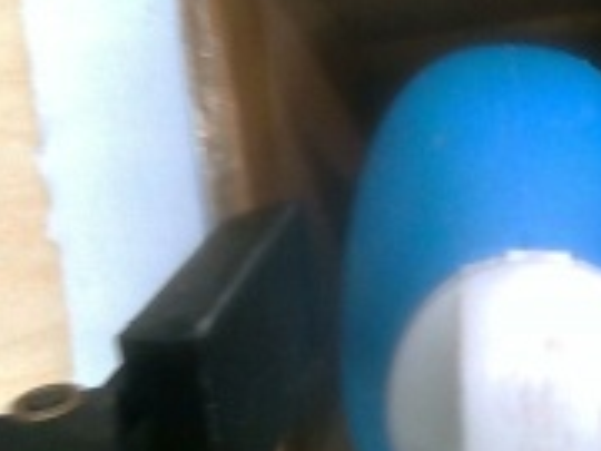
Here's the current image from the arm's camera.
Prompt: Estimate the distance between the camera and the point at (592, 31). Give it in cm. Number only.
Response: 22.5

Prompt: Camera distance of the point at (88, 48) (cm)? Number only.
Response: 30.6

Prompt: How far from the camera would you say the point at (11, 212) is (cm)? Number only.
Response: 32.8

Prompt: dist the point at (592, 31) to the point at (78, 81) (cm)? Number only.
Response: 19.8

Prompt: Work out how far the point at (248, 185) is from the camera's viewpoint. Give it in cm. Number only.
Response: 10.6

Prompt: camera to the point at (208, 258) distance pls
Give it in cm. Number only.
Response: 8.5

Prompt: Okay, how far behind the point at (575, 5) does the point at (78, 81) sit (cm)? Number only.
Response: 10.1

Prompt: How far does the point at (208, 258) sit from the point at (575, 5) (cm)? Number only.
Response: 16.9

